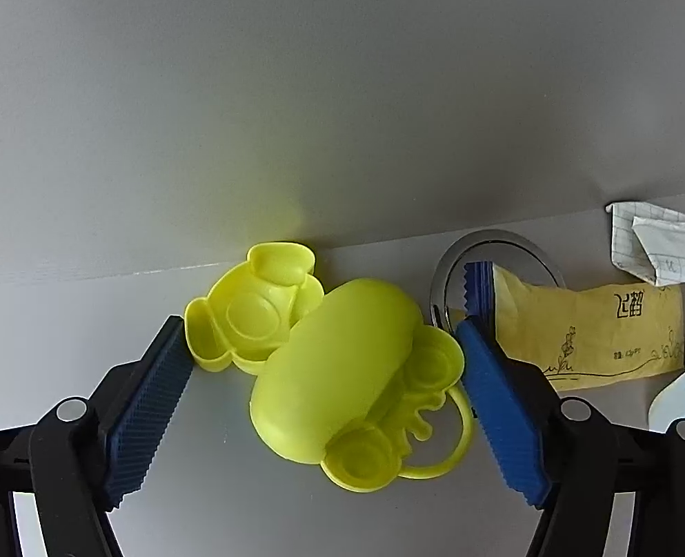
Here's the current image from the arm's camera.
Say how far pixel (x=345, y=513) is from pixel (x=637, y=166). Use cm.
The distance is about 18.2 cm.
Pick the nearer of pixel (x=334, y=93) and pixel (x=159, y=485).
Pixel (x=334, y=93).
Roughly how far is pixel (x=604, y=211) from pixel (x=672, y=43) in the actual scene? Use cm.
Estimated: 12.3 cm.
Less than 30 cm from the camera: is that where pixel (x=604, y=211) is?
Yes.
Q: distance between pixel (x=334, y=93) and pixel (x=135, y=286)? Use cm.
It comes to 9.3 cm.
